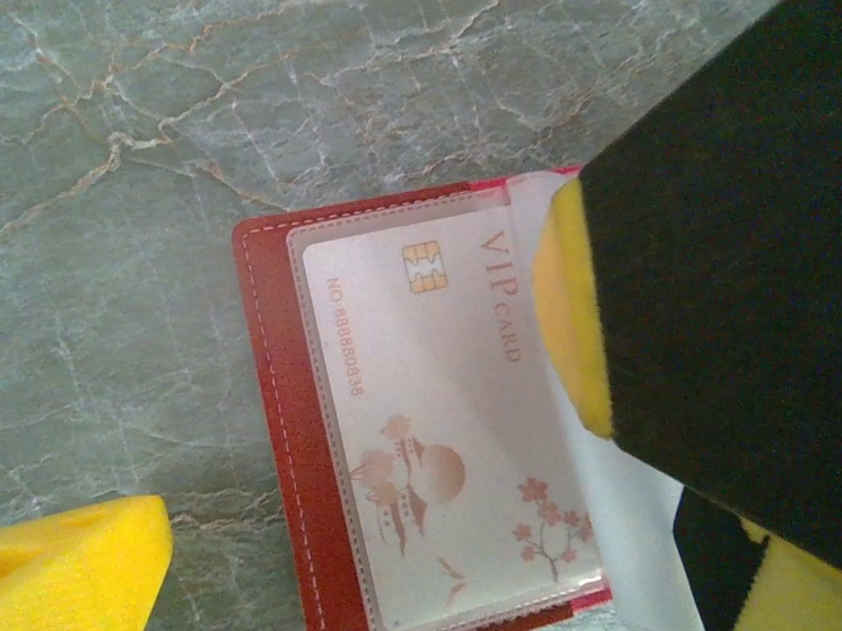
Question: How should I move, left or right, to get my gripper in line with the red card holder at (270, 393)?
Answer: Left

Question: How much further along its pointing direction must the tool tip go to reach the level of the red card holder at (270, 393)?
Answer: 2.7cm

